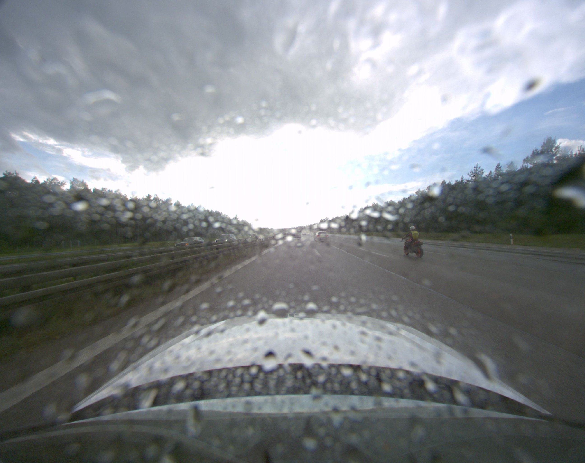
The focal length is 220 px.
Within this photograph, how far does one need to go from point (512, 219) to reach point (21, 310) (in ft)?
131

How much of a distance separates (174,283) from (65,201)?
207ft

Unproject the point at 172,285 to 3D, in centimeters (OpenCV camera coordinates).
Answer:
(-347, 151, 613)

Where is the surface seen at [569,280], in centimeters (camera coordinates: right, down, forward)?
(772, 140, 618)

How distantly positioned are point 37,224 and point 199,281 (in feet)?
176

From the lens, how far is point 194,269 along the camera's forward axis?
7.96 meters

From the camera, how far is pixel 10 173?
146ft

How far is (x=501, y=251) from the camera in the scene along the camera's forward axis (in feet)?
45.4

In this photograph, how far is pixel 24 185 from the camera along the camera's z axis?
44.5 meters

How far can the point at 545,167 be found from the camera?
27635 mm

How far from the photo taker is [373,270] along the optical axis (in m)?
8.15

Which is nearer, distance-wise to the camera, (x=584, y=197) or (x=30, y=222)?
(x=584, y=197)

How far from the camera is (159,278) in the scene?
6.72 metres

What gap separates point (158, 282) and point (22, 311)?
3053 mm

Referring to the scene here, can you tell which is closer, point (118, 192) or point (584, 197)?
point (584, 197)

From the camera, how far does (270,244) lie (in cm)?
2477

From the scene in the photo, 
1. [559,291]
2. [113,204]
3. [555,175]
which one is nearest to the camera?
[559,291]

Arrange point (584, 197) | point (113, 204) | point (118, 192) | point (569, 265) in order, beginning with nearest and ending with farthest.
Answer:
point (569, 265), point (584, 197), point (113, 204), point (118, 192)

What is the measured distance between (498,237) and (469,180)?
1607 centimetres

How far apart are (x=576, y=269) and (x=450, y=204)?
119ft

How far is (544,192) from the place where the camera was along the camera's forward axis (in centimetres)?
2925

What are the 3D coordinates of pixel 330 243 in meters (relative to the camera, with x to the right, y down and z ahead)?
(4.60, 1.77, 30.02)

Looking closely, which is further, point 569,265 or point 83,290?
point 569,265
